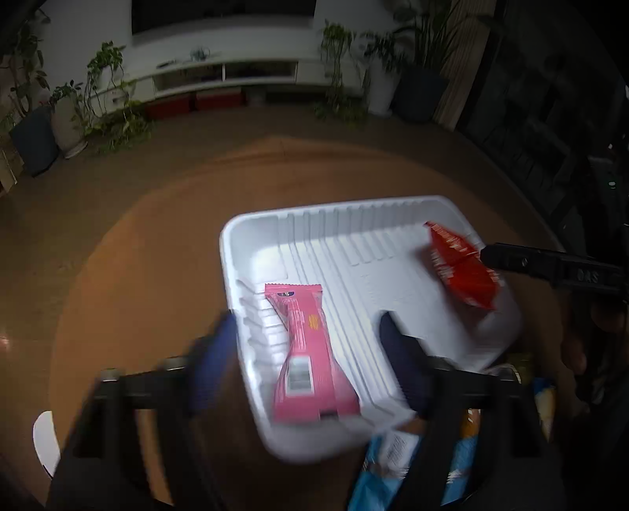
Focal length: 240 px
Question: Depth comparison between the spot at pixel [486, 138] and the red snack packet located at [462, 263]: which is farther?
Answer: spot at pixel [486, 138]

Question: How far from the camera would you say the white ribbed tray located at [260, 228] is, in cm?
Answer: 23.3

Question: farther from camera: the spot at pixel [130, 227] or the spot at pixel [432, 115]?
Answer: spot at pixel [432, 115]

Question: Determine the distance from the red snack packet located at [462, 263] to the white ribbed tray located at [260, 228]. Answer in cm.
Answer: 22.2

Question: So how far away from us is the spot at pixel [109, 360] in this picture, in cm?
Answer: 15.6

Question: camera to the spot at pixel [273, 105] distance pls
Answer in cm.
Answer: 173.4

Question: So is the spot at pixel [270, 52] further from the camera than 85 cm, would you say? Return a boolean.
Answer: True

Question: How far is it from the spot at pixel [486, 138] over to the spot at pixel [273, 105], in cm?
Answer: 242.2

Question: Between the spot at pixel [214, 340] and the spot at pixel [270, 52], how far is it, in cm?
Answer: 208.4

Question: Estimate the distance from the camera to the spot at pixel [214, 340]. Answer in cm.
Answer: 8.9

